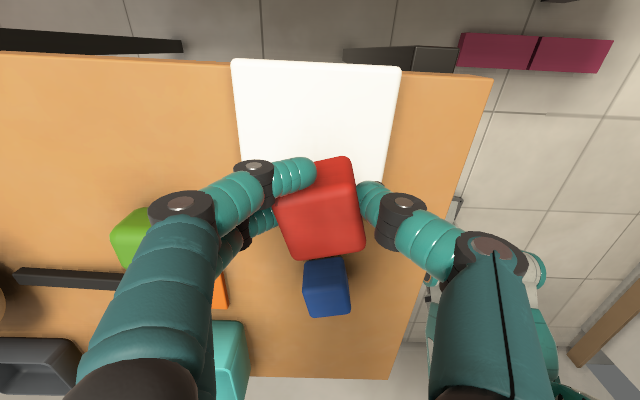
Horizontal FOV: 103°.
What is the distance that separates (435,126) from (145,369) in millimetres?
201

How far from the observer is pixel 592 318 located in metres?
1.466

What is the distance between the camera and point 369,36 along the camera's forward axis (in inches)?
31.13

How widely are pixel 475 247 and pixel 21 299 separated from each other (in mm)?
443

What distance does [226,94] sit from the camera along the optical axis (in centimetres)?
17.6

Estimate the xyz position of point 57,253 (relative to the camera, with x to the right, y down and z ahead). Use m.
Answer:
(-0.257, 0.052, 0.250)

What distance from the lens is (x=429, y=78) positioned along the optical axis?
0.560 ft

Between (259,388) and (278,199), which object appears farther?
(259,388)

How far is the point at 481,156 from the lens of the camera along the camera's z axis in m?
0.988

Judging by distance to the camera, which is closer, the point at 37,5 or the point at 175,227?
the point at 175,227

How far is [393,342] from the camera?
1.065 ft

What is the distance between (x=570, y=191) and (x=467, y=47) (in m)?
0.788

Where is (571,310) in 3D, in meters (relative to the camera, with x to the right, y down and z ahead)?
(1.430, 0.628, 1.454)

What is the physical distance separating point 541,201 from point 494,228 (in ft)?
0.681

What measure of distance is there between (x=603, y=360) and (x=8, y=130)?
2.856m

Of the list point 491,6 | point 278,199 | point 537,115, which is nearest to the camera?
point 278,199

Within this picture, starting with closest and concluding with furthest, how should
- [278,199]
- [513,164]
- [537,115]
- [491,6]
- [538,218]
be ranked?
[278,199]
[491,6]
[537,115]
[513,164]
[538,218]

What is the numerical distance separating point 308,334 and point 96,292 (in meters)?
0.241

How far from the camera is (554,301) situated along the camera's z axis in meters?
1.415

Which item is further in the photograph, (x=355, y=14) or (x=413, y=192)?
(x=355, y=14)

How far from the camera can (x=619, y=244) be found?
120.8 cm

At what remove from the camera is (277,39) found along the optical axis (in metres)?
0.795

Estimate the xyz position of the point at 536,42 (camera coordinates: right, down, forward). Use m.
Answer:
(0.650, -0.473, 0.768)
